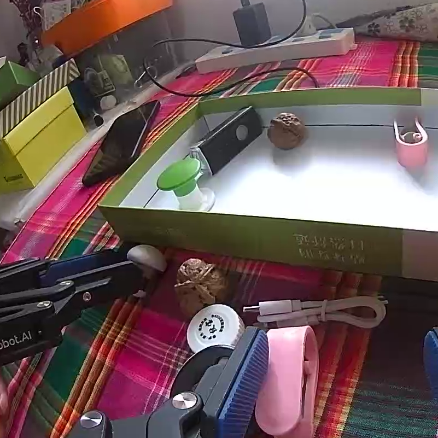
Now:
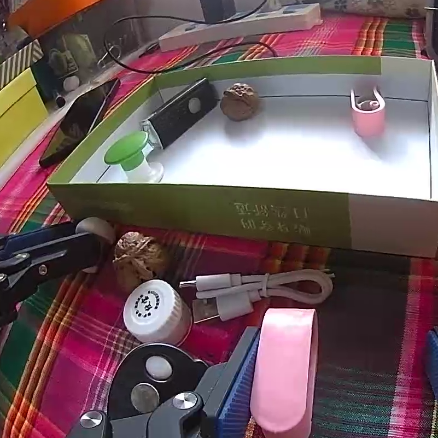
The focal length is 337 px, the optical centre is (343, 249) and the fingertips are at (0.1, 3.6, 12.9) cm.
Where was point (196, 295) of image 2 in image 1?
[258, 319]
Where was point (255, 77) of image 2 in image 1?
[299, 107]
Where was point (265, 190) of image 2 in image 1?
[324, 223]
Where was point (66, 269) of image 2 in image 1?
[113, 295]
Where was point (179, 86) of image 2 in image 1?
[224, 113]
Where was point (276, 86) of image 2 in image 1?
[321, 115]
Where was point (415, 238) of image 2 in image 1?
out of view
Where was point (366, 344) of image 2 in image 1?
[415, 364]
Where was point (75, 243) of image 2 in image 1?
[118, 272]
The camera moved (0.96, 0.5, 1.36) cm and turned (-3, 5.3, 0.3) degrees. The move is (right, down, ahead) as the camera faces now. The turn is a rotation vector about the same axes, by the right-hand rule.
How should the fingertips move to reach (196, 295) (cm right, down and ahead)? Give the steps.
Match in image 1: (258, 319)
Lens distortion: too large to triangulate
Depth ≈ 13.0 cm
Right of the camera ≈ -6.1 cm
Down from the camera ≈ 1.9 cm
Offset = (right, down, depth) - fingertips = (-6.1, 1.9, 13.0) - (0.1, 3.6, 12.9) = (-6.2, -1.7, 0.1) cm
Would the fingertips close on that exact spot? no
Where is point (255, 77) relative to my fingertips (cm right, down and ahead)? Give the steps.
Match in image 1: (299, 107)
Lens distortion: too large to triangulate
Depth ≈ 23.4 cm
Right of the camera ≈ -7.0 cm
Down from the camera ≈ -13.5 cm
Offset = (right, down, depth) - fingertips = (-7.0, -13.5, 23.4) - (0.1, 3.6, 12.9) = (-7.1, -17.1, 10.5) cm
Would the fingertips close on that exact spot? no
